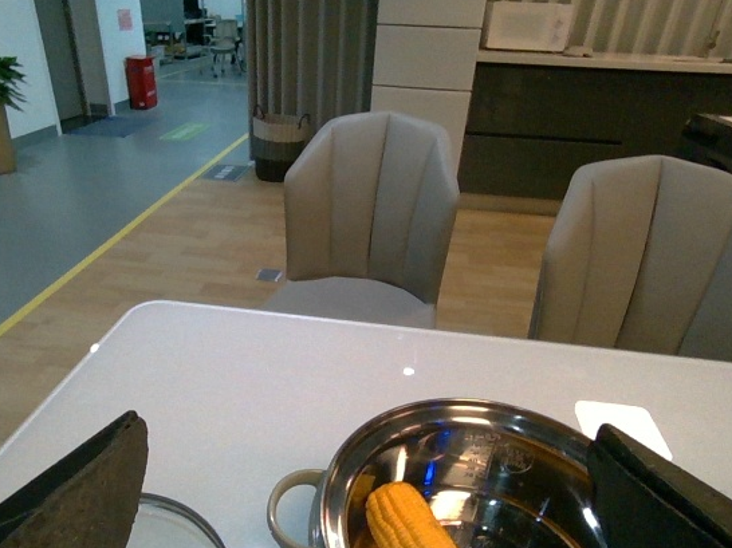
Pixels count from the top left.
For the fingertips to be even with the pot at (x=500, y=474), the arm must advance 23.7 centimetres.
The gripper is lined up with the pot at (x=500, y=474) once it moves 14.2 centimetres to the right and 25.6 centimetres down.
